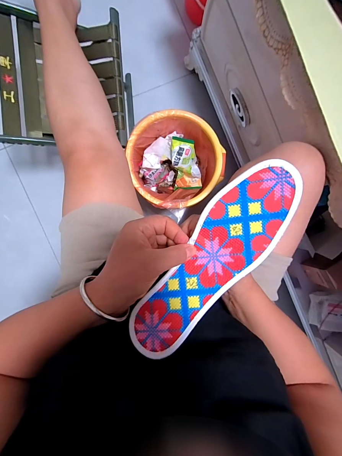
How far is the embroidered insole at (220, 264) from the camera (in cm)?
23.8
